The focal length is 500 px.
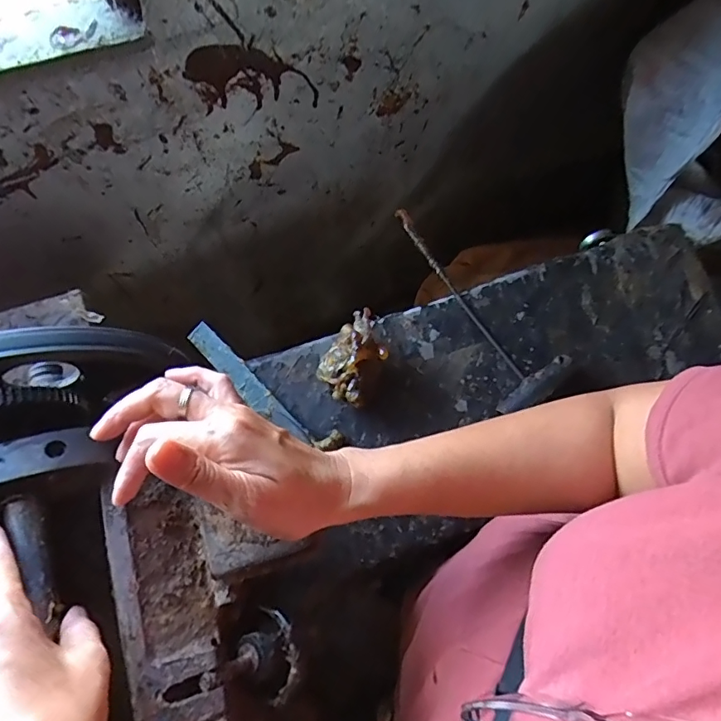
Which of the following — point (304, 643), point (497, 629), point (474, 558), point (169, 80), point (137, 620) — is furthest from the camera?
point (304, 643)

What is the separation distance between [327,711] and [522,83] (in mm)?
1221

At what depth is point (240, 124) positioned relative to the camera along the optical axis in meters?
0.621

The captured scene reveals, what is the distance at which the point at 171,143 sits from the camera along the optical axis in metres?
0.608

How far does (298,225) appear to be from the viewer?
2.817ft

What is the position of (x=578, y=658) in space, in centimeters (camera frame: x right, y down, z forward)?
(9.8, 13.3, 22.6)

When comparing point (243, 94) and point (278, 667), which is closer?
point (278, 667)

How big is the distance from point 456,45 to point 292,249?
1.368ft

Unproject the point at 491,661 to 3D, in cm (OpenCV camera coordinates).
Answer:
(7.9, 18.2, 30.5)

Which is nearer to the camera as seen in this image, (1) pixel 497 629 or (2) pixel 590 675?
(2) pixel 590 675

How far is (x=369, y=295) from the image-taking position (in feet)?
3.534

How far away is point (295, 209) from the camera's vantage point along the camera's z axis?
0.817m

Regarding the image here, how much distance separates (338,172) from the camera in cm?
77.5

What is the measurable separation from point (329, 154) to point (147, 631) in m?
0.643

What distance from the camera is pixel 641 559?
0.710ft

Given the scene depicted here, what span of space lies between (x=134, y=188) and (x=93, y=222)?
82 millimetres

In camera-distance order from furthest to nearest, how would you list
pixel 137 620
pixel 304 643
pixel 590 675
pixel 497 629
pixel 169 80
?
pixel 304 643 > pixel 169 80 > pixel 497 629 > pixel 137 620 > pixel 590 675

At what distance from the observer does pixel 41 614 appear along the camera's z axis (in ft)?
0.887

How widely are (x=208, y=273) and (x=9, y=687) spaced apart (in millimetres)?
727

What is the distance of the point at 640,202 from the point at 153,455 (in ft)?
2.306

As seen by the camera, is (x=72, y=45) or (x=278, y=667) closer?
(x=278, y=667)

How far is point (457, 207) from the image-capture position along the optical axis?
990 millimetres

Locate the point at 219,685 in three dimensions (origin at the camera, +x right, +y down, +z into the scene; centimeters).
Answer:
(-7.8, 18.0, 27.6)
